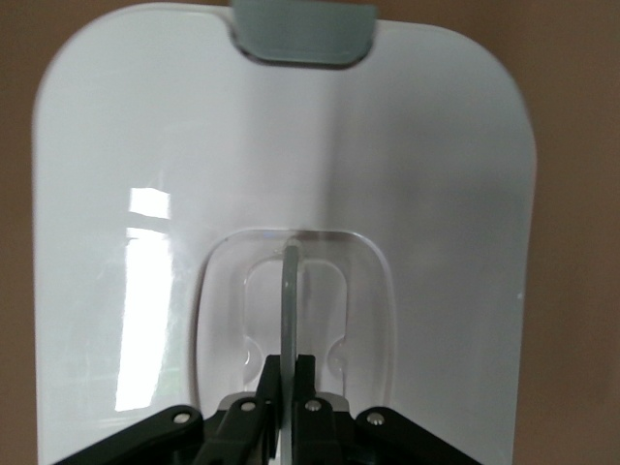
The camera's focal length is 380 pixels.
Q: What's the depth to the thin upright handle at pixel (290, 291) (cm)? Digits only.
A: 20.2
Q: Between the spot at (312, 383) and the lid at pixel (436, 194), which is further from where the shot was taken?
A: lid at pixel (436, 194)
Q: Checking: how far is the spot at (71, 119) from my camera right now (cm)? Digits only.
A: 22.6
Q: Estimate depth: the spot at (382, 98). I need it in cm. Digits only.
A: 25.3
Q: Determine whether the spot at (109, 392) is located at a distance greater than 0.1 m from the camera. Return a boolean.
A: true
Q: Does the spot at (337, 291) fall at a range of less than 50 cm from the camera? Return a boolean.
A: true
